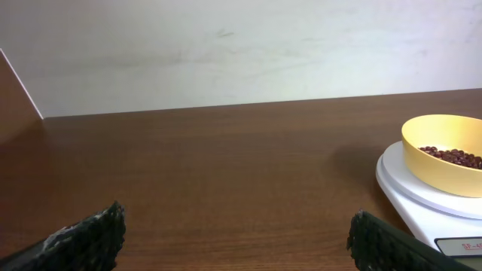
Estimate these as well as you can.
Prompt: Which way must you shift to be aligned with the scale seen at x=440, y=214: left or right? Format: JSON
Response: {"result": "right"}

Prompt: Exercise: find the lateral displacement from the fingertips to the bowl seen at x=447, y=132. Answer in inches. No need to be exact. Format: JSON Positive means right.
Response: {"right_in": 11}

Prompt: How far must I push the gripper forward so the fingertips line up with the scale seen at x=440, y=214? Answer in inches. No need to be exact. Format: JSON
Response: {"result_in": 5}

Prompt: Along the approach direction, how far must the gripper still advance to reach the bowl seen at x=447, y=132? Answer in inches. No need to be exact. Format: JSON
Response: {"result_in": 9}

